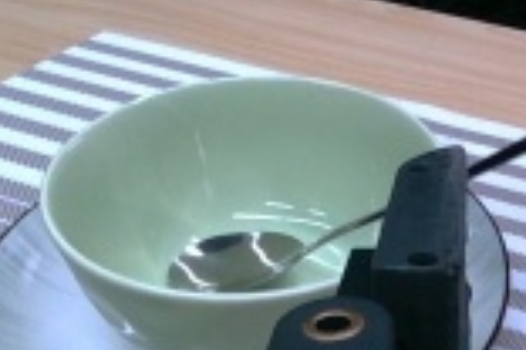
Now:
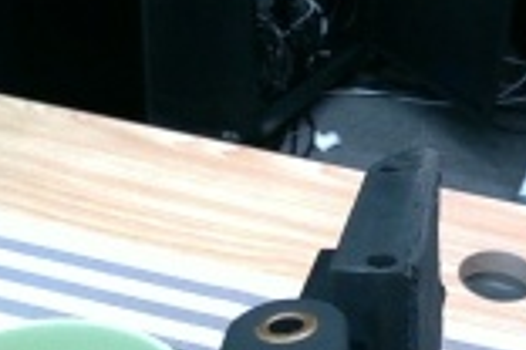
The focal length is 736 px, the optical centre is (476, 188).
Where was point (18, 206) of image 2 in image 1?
[198, 41]
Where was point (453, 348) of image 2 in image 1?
out of view
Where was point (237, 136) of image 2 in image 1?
hidden
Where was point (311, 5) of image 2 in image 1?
out of view
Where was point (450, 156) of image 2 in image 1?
out of view
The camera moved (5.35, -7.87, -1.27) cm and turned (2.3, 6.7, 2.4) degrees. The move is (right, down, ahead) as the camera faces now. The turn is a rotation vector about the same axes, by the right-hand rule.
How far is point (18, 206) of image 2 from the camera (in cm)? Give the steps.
In image 1: (198, 41)
Lens distortion: small
Corrected for the turn = (198, 41) rotated by (-2.3, -6.7, -2.4) degrees = (91, 79)
Shift in y = 79 - 206 = -127 px
Pixels from centre = 79 - 188 = -109 px
Depth = (focal length * move down - pixels from centre * move ahead) / shift = (736 * (-7.87) - (-109) * (-1.27)) / (-127) = (-5792.32 - 138.43) / (-127) = -5930.75 / (-127) = 46.7 cm
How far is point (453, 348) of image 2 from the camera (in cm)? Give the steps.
In image 1: out of view, so can't triangulate
Estimated depth: about 39.6 cm
